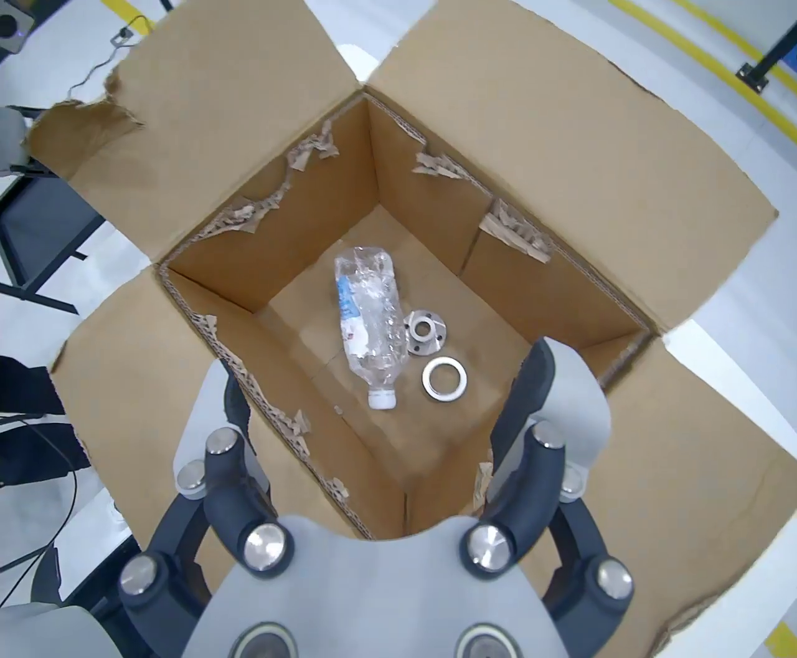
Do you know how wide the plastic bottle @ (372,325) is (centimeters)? Around 7.0 centimetres across.
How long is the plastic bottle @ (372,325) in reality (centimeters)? Roughly 19.2 centimetres at its longest.
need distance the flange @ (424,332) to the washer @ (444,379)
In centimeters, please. Around 6.0 centimetres, point to point.
